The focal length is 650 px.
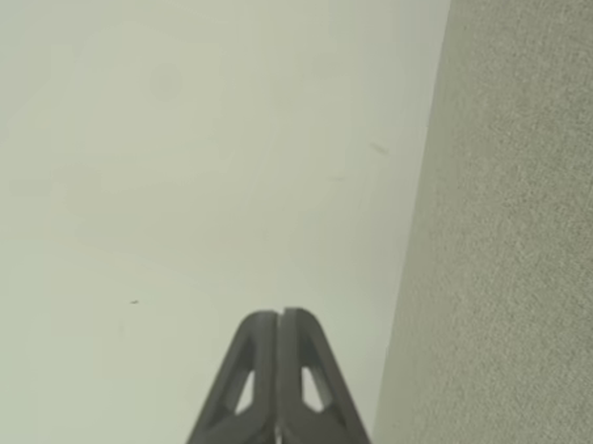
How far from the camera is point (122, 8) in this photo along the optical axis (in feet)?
1.722

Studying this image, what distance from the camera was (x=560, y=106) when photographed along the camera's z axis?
0.937ft

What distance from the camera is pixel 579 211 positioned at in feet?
0.841

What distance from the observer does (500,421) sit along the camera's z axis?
11.94 inches

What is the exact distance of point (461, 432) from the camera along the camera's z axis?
1.156ft

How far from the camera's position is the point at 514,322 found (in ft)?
0.994

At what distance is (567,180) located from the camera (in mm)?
271

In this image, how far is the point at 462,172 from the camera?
0.403 m

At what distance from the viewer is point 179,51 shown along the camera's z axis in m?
0.536
